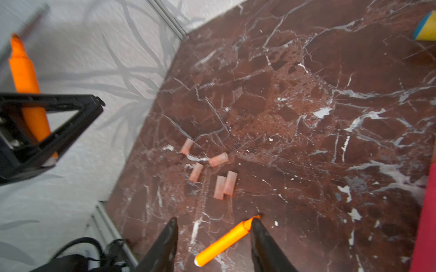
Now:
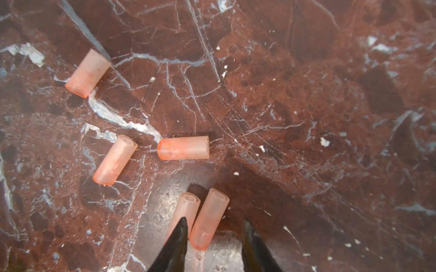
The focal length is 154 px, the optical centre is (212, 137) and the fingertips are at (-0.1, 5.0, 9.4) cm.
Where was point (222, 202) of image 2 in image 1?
[233, 174]
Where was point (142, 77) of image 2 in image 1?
[203, 141]
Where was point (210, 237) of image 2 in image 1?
[232, 190]
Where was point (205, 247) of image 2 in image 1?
[231, 194]
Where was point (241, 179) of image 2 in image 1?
[242, 165]
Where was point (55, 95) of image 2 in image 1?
[176, 158]
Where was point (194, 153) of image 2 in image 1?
[221, 160]
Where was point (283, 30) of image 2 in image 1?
[247, 108]
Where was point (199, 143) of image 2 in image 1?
[223, 155]
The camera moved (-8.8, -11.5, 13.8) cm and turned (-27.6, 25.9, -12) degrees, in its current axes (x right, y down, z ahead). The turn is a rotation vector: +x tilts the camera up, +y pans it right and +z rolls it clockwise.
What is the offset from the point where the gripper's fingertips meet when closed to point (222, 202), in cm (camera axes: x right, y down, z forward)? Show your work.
In image 1: (233, 174)
Lens distortion: small
Corrected for the turn = (233, 174) rotated by (27.6, -25.9, 12) degrees = (160, 93)
Disparity in y = 93 - 202 = -109 px
Pixels from centre = 93 - 137 = -44 px
Depth = (focal length * move down - pixels from centre * move ahead) / disparity = (154 * (-11.5) - (-44) * 13.8) / (-109) = (-1771 - (-607.2)) / (-109) = -1163.8 / (-109) = 10.7 cm
Right of the camera: about 0.7 cm
Down from the camera: about 4.2 cm
From the fingertips = (right, down, depth) - fingertips = (0.7, 4.2, 10.7) - (-0.1, 5.0, 9.4) = (0.8, -0.8, 1.3) cm
Between the fingers? maybe
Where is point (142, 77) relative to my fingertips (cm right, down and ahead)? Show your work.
In image 1: (203, 141)
Lens distortion: small
Corrected for the turn = (203, 141) rotated by (27.6, -25.9, 12) degrees = (127, 43)
Disparity in y = 43 - 77 = -34 px
Pixels from centre = 43 - 137 = -94 px
Depth = (focal length * move down - pixels from centre * move ahead) / disparity = (154 * (-11.5) - (-94) * 13.8) / (-34) = (-1771 - (-1297.2)) / (-34) = -473.8 / (-34) = 13.9 cm
Right of the camera: about -6.3 cm
Down from the camera: about -5.0 cm
From the fingertips = (right, down, depth) - fingertips = (-6.3, -5.0, 13.9) - (-0.1, 5.0, 9.4) = (-6.2, -10.0, 4.5) cm
Between the fingers? no
